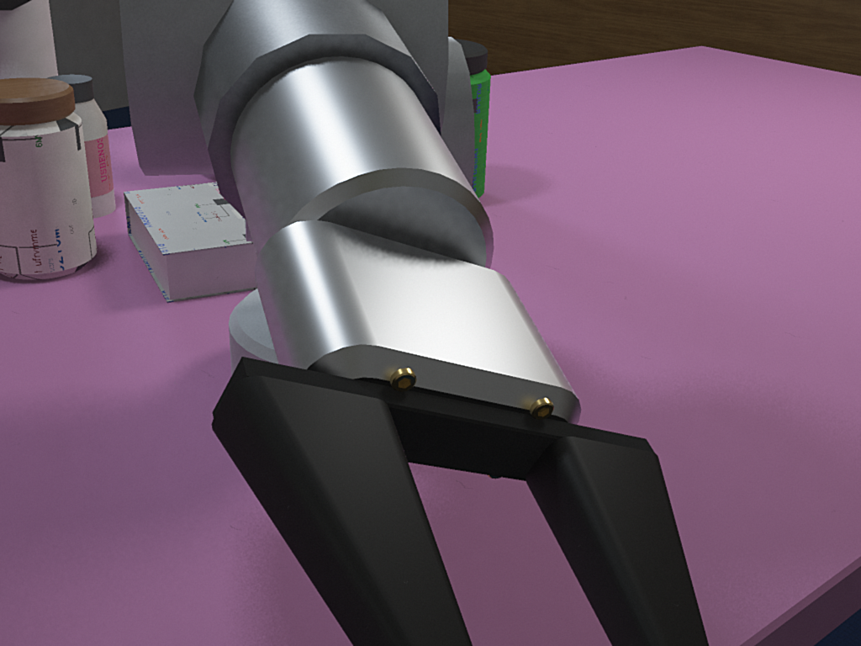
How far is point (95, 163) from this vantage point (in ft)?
2.23

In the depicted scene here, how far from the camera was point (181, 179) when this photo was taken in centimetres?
77.7

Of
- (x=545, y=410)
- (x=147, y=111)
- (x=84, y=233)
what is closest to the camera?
(x=545, y=410)

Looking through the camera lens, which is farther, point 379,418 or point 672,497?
point 672,497

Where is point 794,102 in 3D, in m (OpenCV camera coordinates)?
(0.400, -0.243, 1.099)

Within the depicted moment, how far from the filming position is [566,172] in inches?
32.62

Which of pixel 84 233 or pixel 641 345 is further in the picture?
pixel 84 233

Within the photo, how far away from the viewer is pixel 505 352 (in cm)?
21.1

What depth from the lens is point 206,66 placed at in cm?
28.3

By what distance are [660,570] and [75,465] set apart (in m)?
0.30

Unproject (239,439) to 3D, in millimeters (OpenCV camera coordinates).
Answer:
(-32, 20, 168)

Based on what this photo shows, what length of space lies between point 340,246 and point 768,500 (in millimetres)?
270

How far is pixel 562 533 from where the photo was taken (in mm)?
197

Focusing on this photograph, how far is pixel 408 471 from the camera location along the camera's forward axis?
172 millimetres

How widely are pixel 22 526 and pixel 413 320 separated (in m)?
0.25

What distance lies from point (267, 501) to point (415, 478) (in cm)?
25.7

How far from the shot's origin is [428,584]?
0.504 ft

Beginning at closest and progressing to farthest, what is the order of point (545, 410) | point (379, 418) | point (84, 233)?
point (379, 418), point (545, 410), point (84, 233)

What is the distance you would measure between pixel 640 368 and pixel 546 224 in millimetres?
219

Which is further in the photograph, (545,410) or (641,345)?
(641,345)

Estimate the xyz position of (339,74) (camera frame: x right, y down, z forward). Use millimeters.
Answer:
(-23, -64, 256)

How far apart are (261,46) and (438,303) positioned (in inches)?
3.80

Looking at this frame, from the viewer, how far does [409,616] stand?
0.15 m
